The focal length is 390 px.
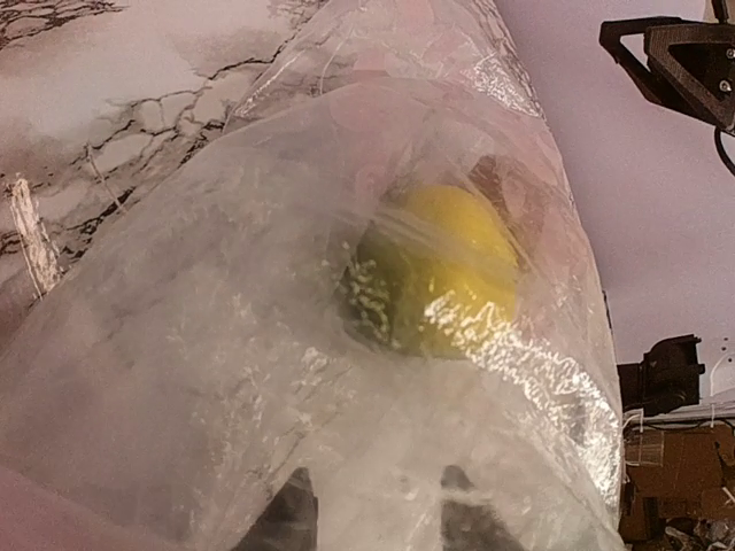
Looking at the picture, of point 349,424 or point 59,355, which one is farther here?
point 349,424

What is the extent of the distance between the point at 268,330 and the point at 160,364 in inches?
1.52

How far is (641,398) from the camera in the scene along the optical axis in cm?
38.5

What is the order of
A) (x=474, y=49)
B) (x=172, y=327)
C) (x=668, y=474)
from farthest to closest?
(x=668, y=474)
(x=474, y=49)
(x=172, y=327)

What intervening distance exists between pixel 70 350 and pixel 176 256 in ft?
0.138

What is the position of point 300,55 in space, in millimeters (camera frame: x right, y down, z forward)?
(-35, -106, 158)

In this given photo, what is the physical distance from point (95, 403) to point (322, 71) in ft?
0.545

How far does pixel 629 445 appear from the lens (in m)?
0.665

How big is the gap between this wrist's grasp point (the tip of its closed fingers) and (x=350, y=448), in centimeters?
4.8

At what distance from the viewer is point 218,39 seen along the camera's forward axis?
125 millimetres

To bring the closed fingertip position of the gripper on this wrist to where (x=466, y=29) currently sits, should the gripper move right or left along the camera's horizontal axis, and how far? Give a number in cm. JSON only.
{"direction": "right", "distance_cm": 9.4}

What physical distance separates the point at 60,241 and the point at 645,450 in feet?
3.144

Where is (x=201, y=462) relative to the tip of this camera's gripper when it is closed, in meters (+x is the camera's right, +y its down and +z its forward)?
(-0.052, 0.000, 0.006)

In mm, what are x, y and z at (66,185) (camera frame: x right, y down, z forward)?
(-87, -27, 83)

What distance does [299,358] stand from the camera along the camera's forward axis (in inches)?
5.19

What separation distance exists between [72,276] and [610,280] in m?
0.701

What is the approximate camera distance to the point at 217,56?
12.4 cm

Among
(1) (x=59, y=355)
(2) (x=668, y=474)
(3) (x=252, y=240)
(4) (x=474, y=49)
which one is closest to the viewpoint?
(1) (x=59, y=355)

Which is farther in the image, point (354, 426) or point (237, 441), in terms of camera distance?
point (354, 426)

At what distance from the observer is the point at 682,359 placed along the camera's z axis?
1.162 ft

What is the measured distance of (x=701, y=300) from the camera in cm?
50.8

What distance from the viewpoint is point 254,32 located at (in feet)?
0.456

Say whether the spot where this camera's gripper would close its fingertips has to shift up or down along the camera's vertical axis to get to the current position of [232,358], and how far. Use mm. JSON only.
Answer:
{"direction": "up", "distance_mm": 30}

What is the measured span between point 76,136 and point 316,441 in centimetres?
12.9

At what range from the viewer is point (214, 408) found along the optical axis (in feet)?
0.347

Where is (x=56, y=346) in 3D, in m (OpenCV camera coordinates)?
(-0.083, 0.016, 0.077)

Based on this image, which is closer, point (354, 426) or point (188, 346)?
point (188, 346)
